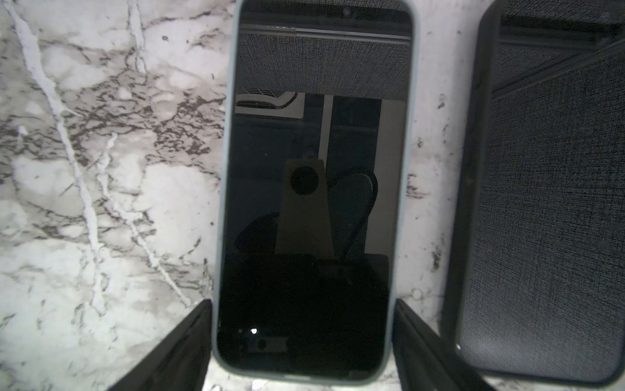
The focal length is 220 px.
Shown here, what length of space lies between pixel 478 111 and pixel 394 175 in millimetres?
44

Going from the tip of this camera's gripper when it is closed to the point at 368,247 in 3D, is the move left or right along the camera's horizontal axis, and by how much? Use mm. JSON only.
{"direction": "right", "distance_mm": 27}

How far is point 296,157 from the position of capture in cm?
8.8

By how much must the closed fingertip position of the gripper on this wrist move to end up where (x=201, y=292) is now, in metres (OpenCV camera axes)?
(-0.045, -0.006, 0.005)

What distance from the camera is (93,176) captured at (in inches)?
3.89

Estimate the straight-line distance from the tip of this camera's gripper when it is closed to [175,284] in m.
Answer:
0.058

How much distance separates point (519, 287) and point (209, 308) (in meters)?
0.128

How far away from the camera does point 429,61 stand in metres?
0.097

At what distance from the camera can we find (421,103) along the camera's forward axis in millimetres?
98

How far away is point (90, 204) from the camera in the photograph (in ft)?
0.325

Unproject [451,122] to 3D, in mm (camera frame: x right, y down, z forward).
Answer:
(67, -28, 98)

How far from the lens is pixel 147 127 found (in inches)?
3.88

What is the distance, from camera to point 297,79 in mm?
88

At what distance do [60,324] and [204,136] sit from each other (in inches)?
4.10

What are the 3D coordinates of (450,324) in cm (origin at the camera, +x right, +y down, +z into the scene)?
(6.3, 5.5, 9.4)

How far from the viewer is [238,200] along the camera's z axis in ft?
0.291

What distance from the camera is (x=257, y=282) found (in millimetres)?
89

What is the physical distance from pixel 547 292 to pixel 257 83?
5.63 inches

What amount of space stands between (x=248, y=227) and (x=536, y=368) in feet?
0.430

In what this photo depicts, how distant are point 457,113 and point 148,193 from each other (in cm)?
14.3

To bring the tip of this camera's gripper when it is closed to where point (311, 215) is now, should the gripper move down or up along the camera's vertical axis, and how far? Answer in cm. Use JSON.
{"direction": "up", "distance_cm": 4.0}

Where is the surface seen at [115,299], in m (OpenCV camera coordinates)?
(-0.086, 0.047, 0.099)
